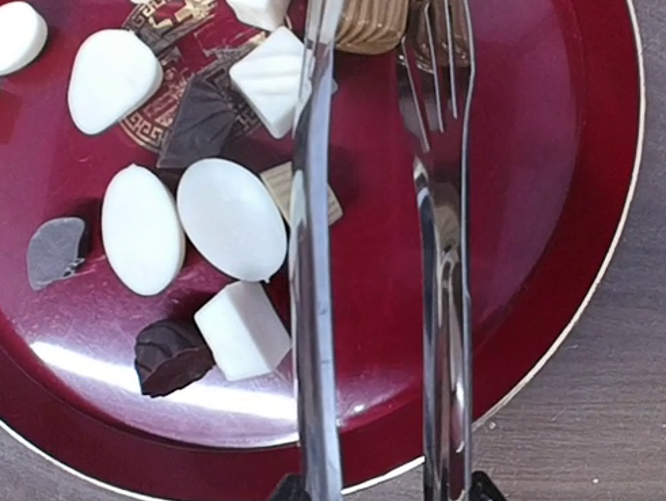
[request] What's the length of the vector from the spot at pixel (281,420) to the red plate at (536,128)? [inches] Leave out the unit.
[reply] 5.4
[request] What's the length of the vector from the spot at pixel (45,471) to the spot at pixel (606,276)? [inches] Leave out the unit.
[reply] 9.9
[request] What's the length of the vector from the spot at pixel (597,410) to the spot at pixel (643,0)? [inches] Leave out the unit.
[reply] 6.8
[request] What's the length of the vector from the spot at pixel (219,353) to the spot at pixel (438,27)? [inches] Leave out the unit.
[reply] 4.5
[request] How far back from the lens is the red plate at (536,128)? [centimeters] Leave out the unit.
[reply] 14.5
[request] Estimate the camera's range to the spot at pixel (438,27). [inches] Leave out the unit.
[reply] 4.8
